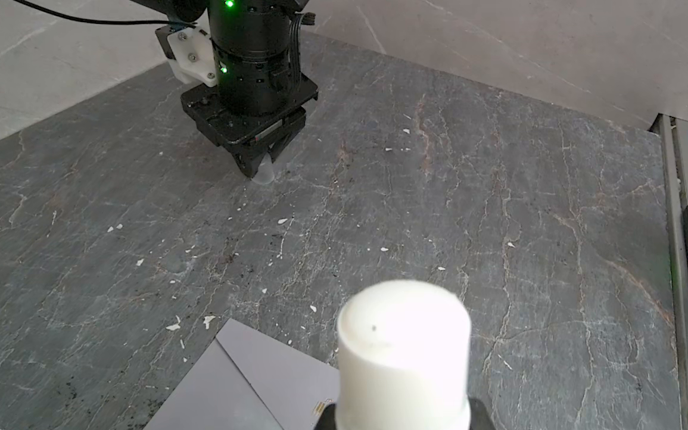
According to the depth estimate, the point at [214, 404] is 290mm from the camera.
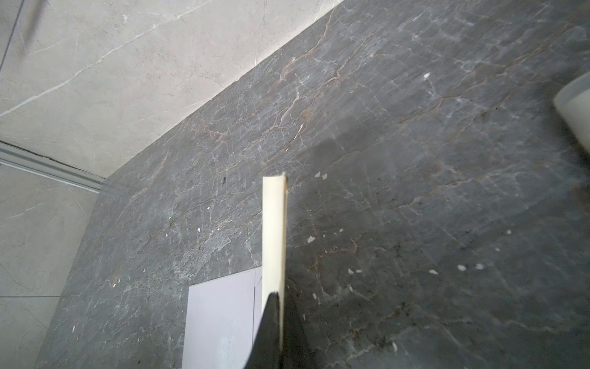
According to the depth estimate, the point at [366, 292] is 134mm from the camera.
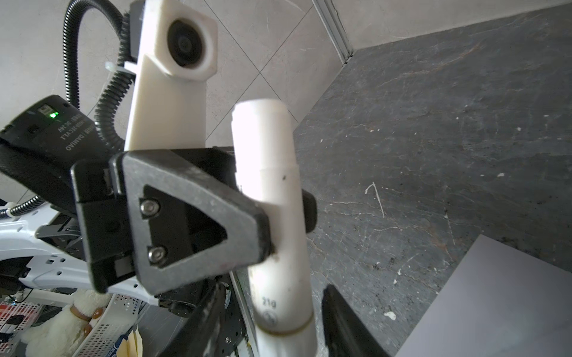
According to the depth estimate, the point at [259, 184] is 68mm from the camera.
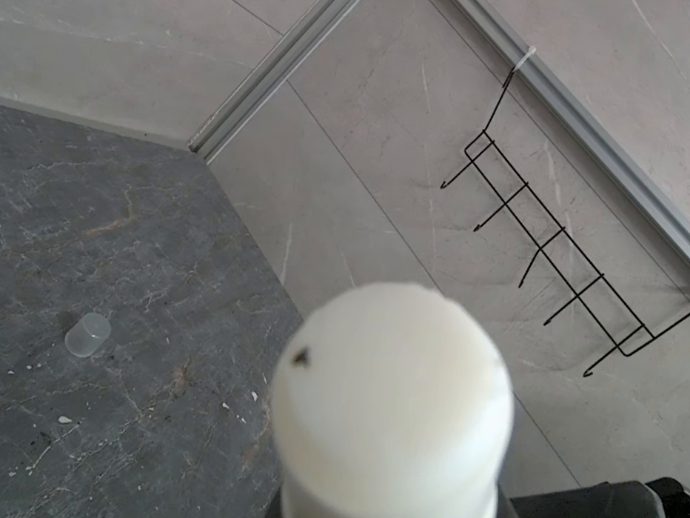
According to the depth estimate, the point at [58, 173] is 563mm from the camera.
